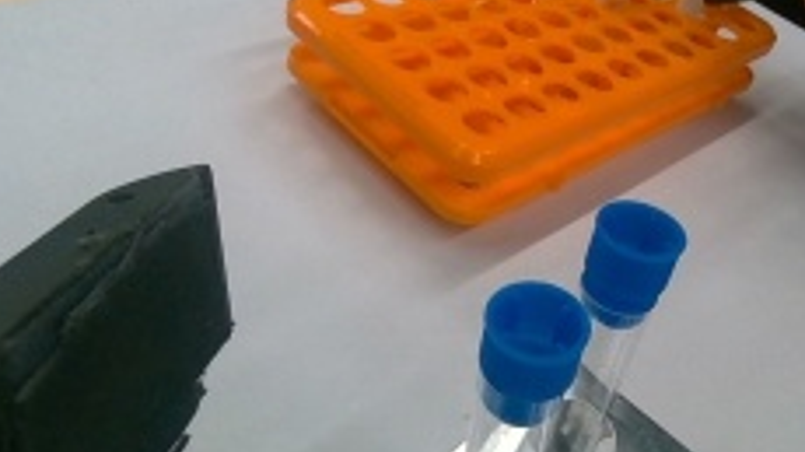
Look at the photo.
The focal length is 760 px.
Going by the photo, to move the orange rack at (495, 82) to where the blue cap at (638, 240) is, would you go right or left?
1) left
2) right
2)
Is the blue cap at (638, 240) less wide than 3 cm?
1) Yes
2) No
1)
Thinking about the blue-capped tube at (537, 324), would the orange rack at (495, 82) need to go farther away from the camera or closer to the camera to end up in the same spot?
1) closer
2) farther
1)
